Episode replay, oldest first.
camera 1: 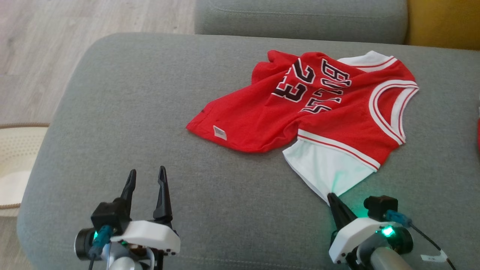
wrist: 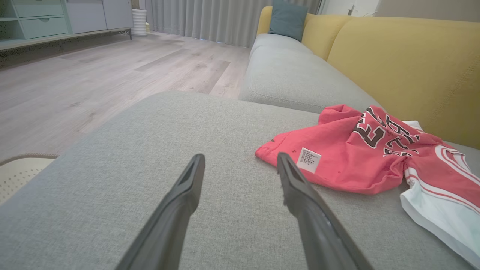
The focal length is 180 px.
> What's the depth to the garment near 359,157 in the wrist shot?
26.8 cm
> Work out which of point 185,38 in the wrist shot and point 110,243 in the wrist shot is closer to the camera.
point 110,243 in the wrist shot
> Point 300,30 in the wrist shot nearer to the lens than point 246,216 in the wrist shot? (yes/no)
no
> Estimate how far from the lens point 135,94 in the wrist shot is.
118.9 cm
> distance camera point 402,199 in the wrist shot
22.3 cm
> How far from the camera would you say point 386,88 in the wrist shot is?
74.6 cm
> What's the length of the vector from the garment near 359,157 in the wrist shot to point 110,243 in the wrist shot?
32.4 cm
